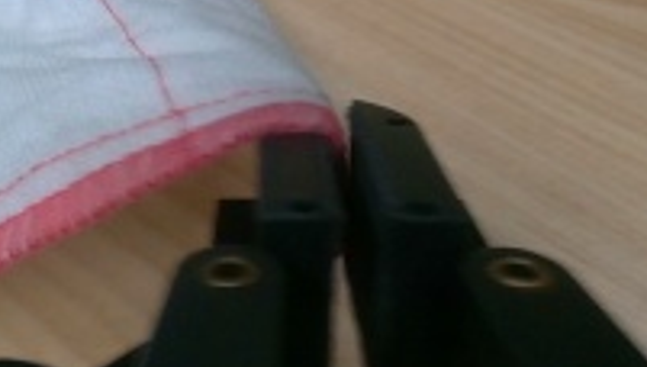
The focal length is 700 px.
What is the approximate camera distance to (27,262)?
140 mm

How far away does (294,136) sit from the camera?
0.095 meters

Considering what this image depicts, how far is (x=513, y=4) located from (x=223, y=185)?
8.6cm

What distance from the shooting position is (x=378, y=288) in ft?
0.260

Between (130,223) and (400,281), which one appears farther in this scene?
(130,223)

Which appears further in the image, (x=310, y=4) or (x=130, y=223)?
(x=310, y=4)

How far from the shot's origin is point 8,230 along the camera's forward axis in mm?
107

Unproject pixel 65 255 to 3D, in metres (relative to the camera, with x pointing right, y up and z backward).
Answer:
(-0.053, -0.015, -0.141)

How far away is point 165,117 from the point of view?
0.370ft

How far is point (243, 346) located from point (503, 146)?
0.357 feet

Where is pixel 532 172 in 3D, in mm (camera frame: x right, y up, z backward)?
(45, 3, -156)

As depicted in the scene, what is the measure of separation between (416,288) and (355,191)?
0.017 meters

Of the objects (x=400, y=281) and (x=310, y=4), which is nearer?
(x=400, y=281)

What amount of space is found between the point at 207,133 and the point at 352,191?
2.8 cm

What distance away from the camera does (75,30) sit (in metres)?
0.140

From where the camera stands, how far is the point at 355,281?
0.294ft

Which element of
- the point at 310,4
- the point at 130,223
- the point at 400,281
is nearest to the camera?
the point at 400,281

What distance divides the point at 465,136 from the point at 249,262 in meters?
0.096

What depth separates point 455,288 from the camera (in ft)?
0.251

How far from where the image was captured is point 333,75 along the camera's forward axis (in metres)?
0.163

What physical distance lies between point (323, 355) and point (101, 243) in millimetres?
79

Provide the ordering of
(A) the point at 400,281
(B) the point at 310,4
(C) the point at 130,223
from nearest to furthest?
(A) the point at 400,281 < (C) the point at 130,223 < (B) the point at 310,4

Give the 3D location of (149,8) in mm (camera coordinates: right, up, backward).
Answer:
(-38, 38, -147)
